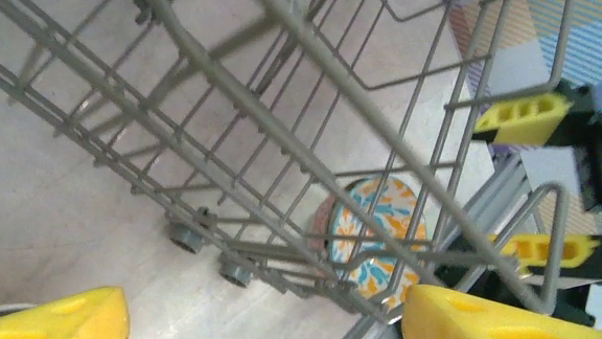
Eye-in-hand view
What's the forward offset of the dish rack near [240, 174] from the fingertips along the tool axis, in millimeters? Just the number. 247
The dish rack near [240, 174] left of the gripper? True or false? true
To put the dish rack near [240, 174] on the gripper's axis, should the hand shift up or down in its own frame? down
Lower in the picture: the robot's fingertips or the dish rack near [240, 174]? the robot's fingertips
